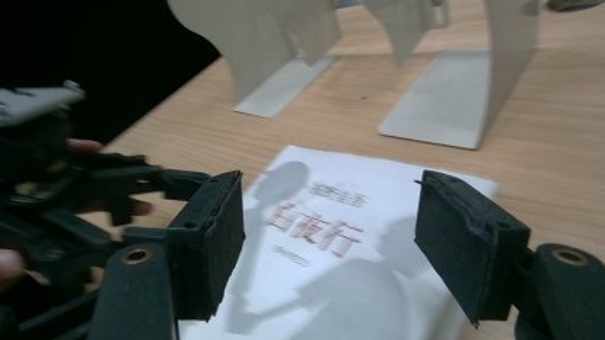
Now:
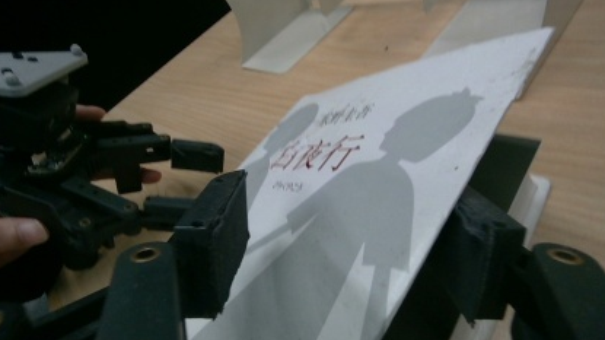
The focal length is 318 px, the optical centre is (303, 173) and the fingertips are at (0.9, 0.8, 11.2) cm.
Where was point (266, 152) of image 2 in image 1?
[257, 203]
